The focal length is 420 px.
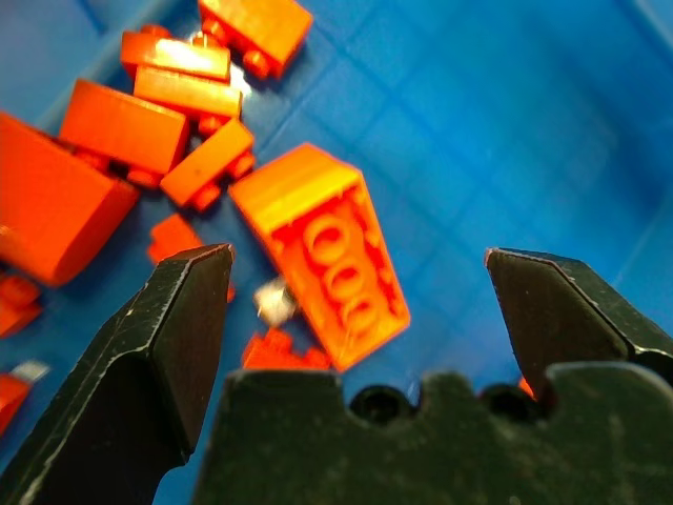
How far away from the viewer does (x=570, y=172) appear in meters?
0.20

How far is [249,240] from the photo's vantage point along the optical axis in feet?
0.50

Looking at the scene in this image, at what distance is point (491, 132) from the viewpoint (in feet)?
0.60

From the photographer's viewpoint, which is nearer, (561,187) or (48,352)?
(48,352)

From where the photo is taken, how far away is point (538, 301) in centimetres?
8.2

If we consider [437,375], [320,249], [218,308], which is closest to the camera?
[437,375]

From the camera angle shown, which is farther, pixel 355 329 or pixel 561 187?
pixel 561 187

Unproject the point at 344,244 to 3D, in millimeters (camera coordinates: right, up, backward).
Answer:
(4, 2, -127)

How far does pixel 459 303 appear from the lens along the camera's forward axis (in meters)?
0.18

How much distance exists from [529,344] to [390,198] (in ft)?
0.31

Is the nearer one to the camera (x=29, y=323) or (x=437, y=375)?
(x=437, y=375)

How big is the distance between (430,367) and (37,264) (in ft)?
0.48

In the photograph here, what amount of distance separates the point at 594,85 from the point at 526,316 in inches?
6.30

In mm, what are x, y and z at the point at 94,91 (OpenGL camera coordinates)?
(-66, 45, -114)

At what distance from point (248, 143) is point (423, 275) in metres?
0.09

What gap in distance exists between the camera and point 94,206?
10.7 cm

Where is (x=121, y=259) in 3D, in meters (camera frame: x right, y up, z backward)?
(-0.071, -0.003, -0.140)

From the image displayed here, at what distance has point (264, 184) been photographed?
0.441 ft

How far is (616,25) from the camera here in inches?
7.02

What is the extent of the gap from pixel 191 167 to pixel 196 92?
2.3 centimetres

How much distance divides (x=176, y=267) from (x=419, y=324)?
12.3 centimetres

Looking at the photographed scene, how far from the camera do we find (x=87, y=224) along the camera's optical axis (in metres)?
0.11

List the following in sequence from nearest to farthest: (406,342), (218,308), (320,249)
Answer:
1. (218,308)
2. (320,249)
3. (406,342)
